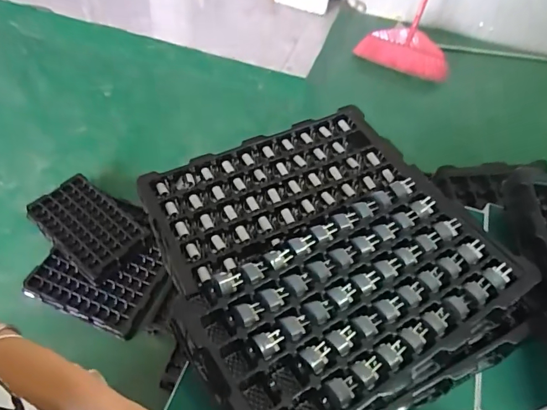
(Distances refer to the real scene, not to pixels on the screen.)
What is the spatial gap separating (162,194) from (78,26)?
1.928m

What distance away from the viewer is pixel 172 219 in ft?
1.823

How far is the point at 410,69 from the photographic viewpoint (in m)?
2.224

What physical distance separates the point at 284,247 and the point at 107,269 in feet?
3.180

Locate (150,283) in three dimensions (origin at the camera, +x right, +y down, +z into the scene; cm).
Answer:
(-37.7, 23.9, 131.2)

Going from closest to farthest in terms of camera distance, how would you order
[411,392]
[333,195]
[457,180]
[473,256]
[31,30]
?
[411,392] → [473,256] → [333,195] → [457,180] → [31,30]

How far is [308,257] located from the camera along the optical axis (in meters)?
0.493

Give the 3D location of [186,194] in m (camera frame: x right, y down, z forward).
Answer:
(-0.117, -0.014, 0.576)

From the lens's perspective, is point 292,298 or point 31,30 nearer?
point 292,298

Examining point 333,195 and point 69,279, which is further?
point 69,279

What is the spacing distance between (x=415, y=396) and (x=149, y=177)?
41.2 centimetres

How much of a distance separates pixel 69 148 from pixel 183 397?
5.218 ft

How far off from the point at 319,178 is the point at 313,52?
192.2cm

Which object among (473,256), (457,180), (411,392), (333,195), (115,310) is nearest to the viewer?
(411,392)

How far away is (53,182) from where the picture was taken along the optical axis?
1.515 metres

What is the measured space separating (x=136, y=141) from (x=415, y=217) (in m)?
1.543

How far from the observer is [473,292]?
487 millimetres

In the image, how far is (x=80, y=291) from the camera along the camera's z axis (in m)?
1.275

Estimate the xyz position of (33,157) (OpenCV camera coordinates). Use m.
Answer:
(-0.921, -0.181, 1.625)

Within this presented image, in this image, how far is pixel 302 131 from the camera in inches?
26.01

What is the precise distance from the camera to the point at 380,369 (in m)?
0.423

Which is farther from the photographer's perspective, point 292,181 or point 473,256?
point 292,181

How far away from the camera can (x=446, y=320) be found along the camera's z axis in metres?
0.464
